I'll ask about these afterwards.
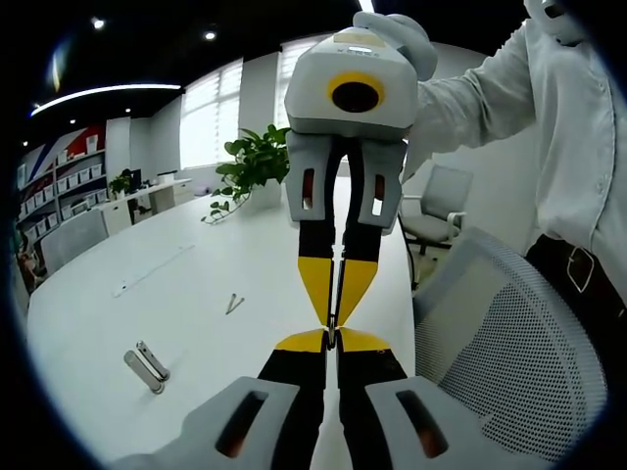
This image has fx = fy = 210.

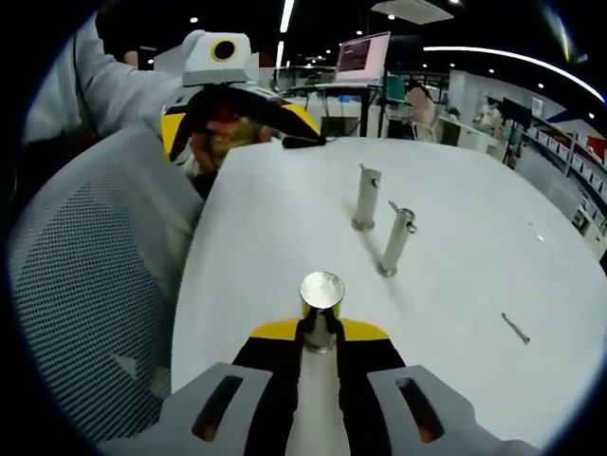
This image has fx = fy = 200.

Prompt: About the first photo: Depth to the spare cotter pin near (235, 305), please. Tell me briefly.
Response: Around 30.7 cm.

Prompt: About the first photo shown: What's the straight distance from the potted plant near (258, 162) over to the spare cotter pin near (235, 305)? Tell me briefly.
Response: About 59.3 cm.

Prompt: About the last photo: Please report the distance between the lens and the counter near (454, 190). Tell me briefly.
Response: Close to 30.6 cm.

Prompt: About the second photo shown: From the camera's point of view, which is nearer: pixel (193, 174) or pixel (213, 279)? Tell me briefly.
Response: pixel (213, 279)

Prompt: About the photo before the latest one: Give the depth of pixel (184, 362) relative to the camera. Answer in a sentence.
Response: I'd estimate 18.6 cm.

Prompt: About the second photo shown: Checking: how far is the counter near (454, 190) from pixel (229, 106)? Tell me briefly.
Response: Best guess: 38.6 cm.

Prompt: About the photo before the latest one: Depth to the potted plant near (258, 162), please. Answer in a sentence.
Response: The depth is 72.4 cm.

